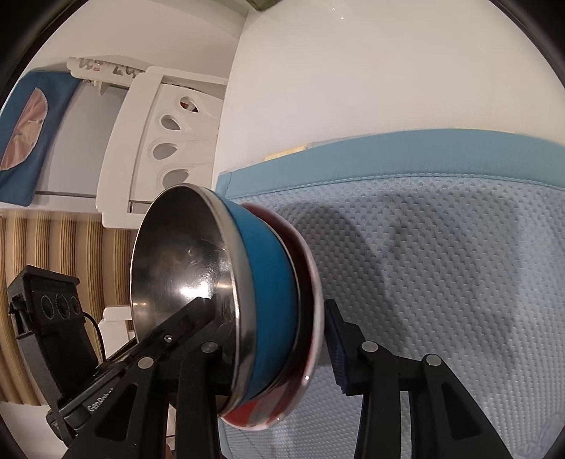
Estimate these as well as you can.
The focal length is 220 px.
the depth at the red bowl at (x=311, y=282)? 9.9 cm
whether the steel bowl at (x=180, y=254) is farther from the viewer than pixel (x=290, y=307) Yes
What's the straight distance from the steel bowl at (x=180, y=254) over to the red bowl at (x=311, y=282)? 8.7 cm
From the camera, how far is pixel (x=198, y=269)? 13.6 cm
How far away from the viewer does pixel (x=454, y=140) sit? 9.8 cm
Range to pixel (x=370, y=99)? 14.4 cm
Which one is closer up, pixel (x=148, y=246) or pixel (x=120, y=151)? Pixel (x=148, y=246)
